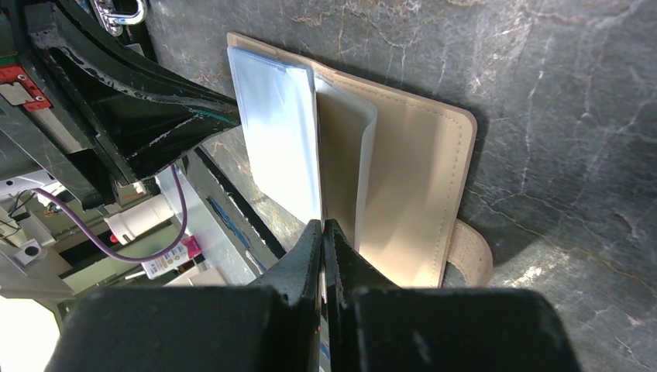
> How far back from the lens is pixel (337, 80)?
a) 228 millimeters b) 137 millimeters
b) 137 millimeters
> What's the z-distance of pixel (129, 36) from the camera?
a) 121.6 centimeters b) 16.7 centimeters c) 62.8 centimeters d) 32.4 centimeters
d) 32.4 centimeters
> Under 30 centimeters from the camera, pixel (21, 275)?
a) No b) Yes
a) No
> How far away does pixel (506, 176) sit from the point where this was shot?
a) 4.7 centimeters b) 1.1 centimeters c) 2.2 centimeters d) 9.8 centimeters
d) 9.8 centimeters
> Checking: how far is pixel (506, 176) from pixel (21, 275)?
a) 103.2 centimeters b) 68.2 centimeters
a) 103.2 centimeters
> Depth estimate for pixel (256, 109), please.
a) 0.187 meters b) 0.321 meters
a) 0.187 meters
